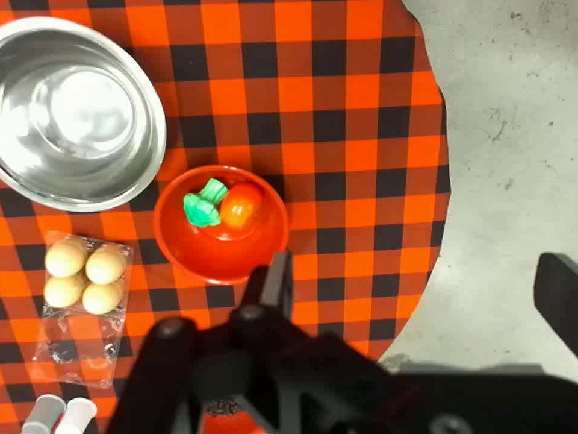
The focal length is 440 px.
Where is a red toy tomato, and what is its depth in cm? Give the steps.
Location: (241, 202)
Edge pixels: (227, 225), (254, 185)
Apparent size = √((254 - 227)² + (225 - 185)²) = 48 px
True size ≈ 5.9 cm
Distance from the camera = focal length × true size / apparent size = 440 × 5.9 / 48 = 54.1 cm
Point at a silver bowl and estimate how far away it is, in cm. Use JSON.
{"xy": [65, 116], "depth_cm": 50.7}
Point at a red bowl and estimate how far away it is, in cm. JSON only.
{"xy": [217, 252], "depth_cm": 60.3}
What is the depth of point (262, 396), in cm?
11.5
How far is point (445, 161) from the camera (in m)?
0.57
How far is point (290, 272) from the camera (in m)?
0.15
